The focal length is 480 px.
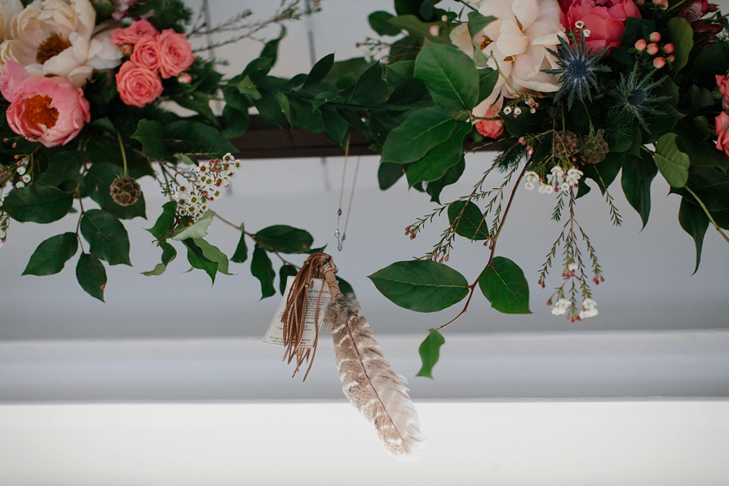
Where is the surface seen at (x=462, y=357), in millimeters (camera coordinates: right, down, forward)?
(166, 193, 817)

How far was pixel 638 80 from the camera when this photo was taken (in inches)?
22.5

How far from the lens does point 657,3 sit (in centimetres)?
59

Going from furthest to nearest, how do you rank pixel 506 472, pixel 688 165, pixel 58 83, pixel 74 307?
1. pixel 74 307
2. pixel 506 472
3. pixel 58 83
4. pixel 688 165

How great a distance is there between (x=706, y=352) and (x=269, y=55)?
2.81 ft

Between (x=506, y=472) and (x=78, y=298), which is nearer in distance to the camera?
(x=506, y=472)

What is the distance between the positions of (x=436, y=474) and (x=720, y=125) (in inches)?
26.2

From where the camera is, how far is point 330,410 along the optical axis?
0.81m

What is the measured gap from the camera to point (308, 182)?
1022 mm

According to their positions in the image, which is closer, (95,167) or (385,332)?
(95,167)

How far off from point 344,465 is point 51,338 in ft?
1.90

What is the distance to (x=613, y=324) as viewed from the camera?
0.86m

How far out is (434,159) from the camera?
1.73 ft

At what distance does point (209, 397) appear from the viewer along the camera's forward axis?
84cm

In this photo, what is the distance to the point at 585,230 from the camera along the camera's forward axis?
3.07 ft

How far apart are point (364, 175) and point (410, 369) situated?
412 millimetres

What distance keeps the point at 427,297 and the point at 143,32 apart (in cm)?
59

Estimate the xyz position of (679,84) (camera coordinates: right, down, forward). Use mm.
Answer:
(397, -200, 610)

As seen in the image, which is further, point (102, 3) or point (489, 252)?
point (489, 252)

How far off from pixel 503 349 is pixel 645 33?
0.50 m

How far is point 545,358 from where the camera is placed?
2.60 feet

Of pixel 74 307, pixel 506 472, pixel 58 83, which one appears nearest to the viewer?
pixel 58 83

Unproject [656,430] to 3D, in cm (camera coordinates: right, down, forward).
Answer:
(47, 30, 78)
